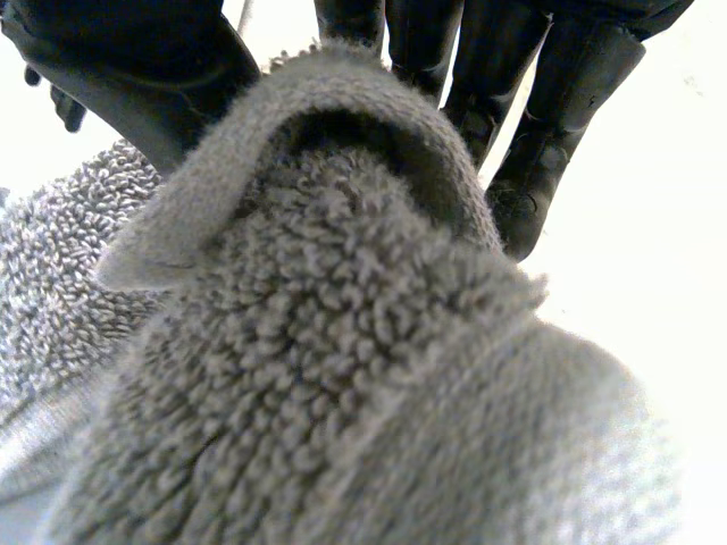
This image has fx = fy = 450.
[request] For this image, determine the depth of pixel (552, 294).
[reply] approx. 24.9 in
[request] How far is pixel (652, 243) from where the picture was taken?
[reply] approx. 22.3 in
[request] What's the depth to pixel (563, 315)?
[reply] approx. 24.9 in
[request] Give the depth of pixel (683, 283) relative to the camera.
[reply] approx. 21.8 in
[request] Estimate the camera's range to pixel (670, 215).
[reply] approx. 21.8 in
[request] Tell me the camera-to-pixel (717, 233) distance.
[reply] approx. 20.9 in
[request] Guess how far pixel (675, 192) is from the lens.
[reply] approx. 21.6 in
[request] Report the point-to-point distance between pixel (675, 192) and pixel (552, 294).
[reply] approx. 7.7 in
